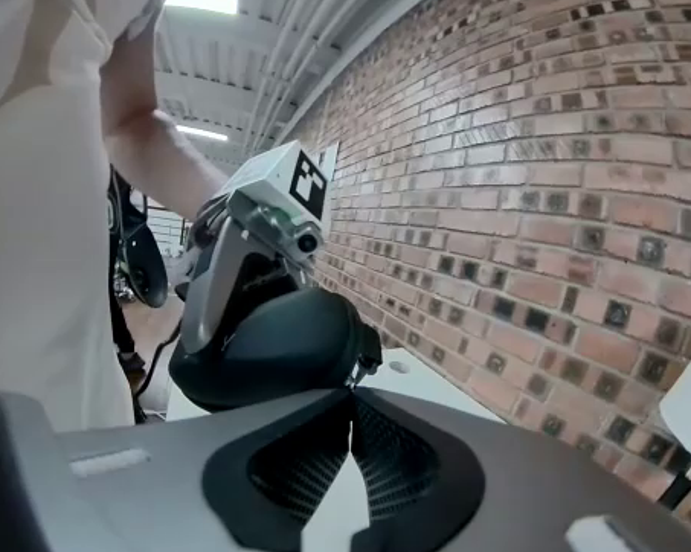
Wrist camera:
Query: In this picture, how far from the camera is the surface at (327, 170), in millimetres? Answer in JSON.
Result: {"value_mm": 1430}
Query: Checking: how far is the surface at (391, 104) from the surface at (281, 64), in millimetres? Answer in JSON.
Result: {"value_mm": 1815}
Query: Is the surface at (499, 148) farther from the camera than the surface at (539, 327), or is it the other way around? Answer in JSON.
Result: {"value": "surface at (499, 148)"}
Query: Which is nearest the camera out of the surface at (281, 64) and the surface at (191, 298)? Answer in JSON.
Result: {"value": "surface at (191, 298)"}
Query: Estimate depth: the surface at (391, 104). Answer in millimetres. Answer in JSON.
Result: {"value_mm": 882}
